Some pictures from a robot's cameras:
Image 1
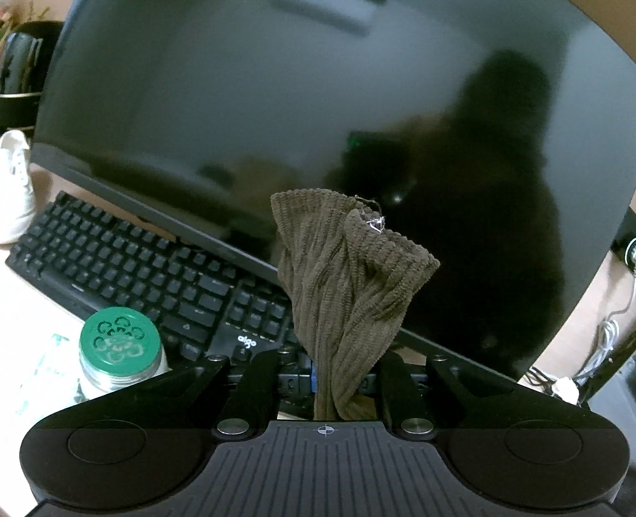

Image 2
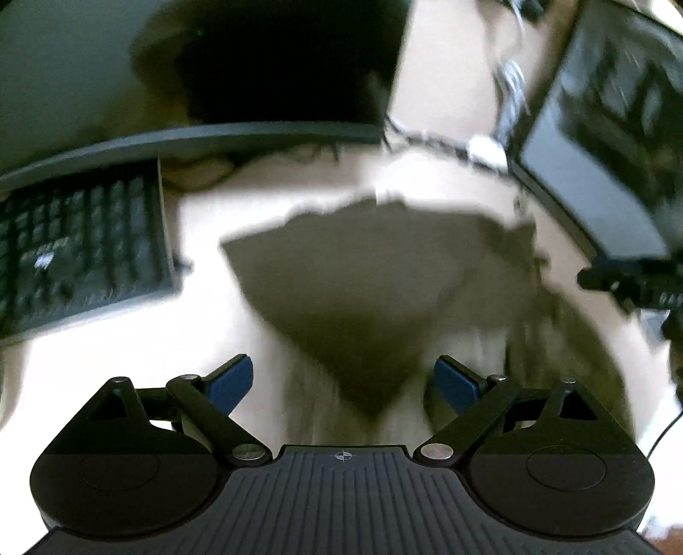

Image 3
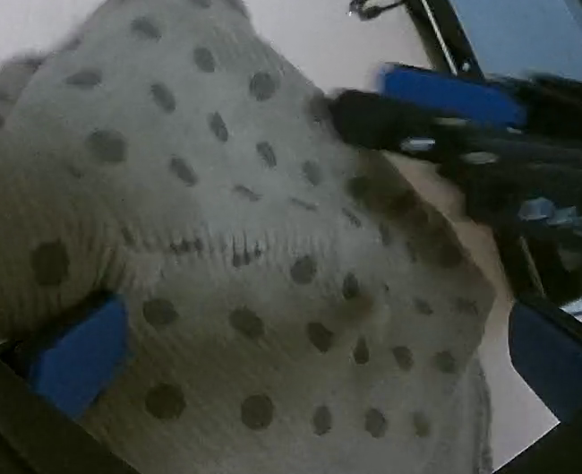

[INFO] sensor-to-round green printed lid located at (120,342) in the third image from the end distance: 17.8 centimetres.
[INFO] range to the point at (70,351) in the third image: 10.9 centimetres.
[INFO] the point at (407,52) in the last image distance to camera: 48.3 centimetres.
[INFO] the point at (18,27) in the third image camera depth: 22.9 centimetres.
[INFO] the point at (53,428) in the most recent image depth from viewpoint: 7.6 centimetres.
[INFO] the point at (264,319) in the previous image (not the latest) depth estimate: 21.9 centimetres.
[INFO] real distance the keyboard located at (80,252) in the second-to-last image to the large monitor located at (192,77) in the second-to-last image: 14.7 centimetres.
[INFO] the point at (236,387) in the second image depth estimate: 11.6 centimetres.
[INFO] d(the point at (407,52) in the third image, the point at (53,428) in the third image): 45.3 centimetres.
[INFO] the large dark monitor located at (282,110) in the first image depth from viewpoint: 22.8 centimetres.
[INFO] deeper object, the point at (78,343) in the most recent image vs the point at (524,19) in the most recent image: The point at (524,19) in the most recent image.
